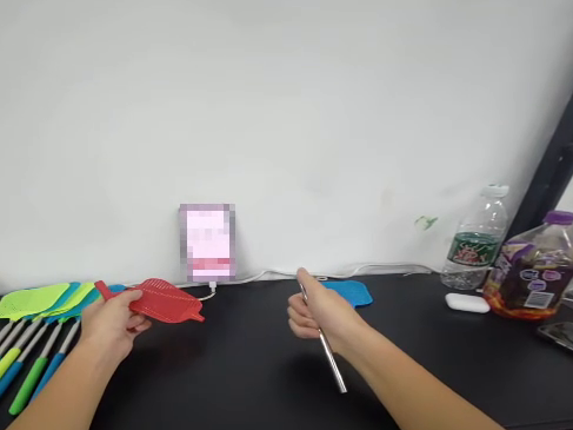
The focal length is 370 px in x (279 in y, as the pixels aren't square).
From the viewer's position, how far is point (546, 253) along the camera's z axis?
0.548 meters

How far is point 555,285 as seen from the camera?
0.555 m

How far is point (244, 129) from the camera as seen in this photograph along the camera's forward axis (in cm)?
61.2

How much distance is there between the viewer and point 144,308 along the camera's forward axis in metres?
0.431

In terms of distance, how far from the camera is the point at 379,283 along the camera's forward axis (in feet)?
2.488

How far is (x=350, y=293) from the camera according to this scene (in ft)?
2.025

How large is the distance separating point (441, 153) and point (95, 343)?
25.32 inches

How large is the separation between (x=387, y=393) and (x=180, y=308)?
0.265 m

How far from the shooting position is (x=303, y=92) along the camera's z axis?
0.611 m

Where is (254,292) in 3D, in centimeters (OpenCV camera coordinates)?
(-6.2, 19.1, 67.1)

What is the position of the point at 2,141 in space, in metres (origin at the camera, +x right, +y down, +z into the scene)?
(-0.416, -0.143, 0.525)

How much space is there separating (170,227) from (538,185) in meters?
0.645

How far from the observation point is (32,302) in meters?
0.509

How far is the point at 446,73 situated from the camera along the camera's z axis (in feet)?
2.107

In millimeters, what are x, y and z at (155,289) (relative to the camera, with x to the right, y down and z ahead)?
(-179, 134, 476)
